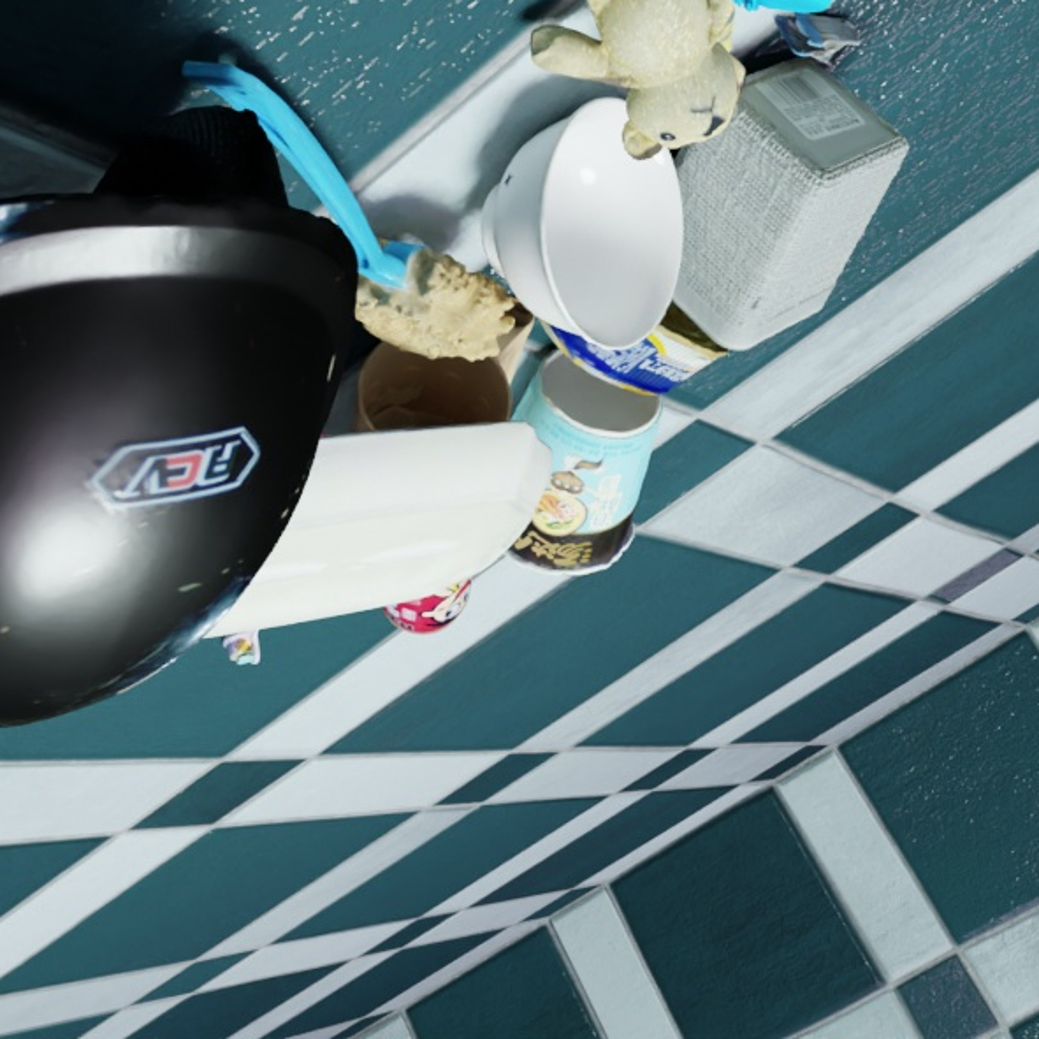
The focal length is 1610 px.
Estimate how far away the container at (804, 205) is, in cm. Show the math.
Edge pixels: (863, 101), (680, 310)
Physical size parallel to the image plane: about 14.2 cm
Size in the image = sqrt((863 - 680)^2 + (310 - 101)^2) = 278 px
Distance = focal length * physical size / size in the image = 1610 * 14.2 / 278 = 82.2 cm
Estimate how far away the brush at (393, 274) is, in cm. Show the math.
Edge pixels: (183, 74), (502, 351)
Physical size parallel to the image plane: about 18.9 cm
Size in the image = sqrt((502 - 183)^2 + (351 - 74)^2) = 422 px
Distance = focal length * physical size / size in the image = 1610 * 18.9 / 422 = 72.1 cm
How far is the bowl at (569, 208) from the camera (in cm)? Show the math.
Edge pixels: (606, 97), (606, 347)
Physical size parallel to the image plane: about 12.1 cm
Size in the image = 347 - 97 = 250 px
Distance = focal length * physical size / size in the image = 1610 * 12.1 / 250 = 77.9 cm
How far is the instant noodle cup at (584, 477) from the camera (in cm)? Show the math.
Edge pixels: (568, 356), (568, 574)
Physical size parallel to the image plane: about 13.5 cm
Size in the image = 574 - 356 = 218 px
Distance = focal length * physical size / size in the image = 1610 * 13.5 / 218 = 99.7 cm
